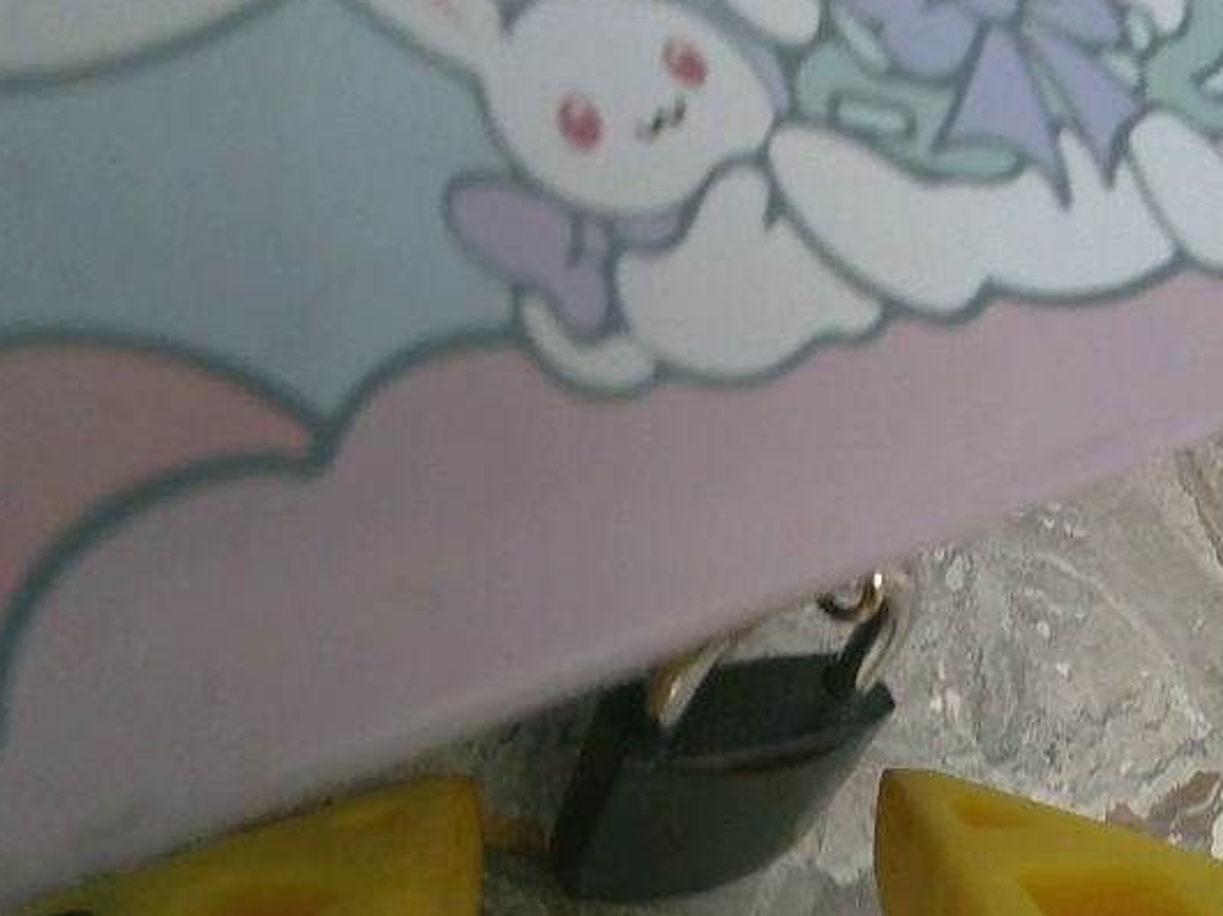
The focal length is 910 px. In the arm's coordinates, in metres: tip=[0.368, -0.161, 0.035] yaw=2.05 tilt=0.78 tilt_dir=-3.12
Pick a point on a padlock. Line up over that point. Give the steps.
Padlock: pixel (721, 771)
Spot straight below the gripper: (674, 824)
Gap right in the picture ≈ 0.001 m
Gap up in the picture ≈ 0.005 m
Picture right, in the arm's axes = (cos(yaw), sin(yaw)) = (cos(2.05), sin(2.05)) = (-0.461, 0.887)
Picture up, in the arm's axes = (-sin(yaw), cos(yaw)) = (-0.887, -0.461)
Move = gap right × picture right + gap up × picture up = 0.001 × (-0.461, 0.887) + 0.005 × (-0.887, -0.461) = (-0.005, -0.001) m
New position = tip + move = (0.368, -0.161) + (-0.005, -0.001) = (0.363, -0.162) m
Distance to move = √((-0.005)² + (-0.001)²) = 0.005 m
Lined up before the move (within 0.02 m)? 0.005 < 0.02, so yes
